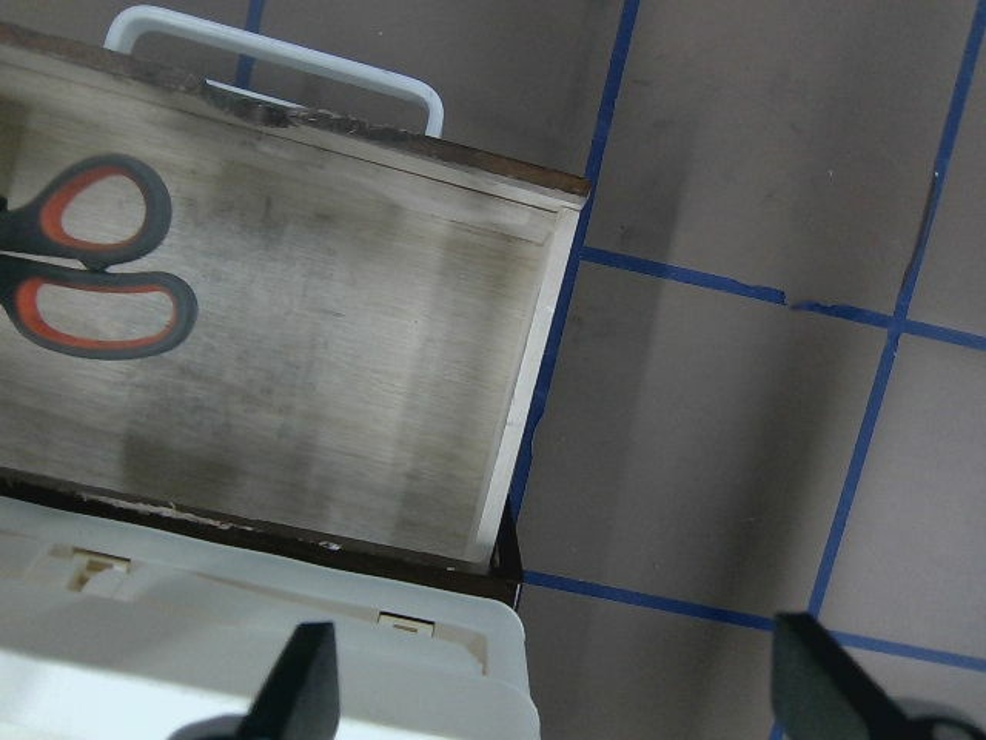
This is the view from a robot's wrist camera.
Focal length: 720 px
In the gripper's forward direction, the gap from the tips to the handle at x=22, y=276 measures 22.0 cm.
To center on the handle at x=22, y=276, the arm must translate left.
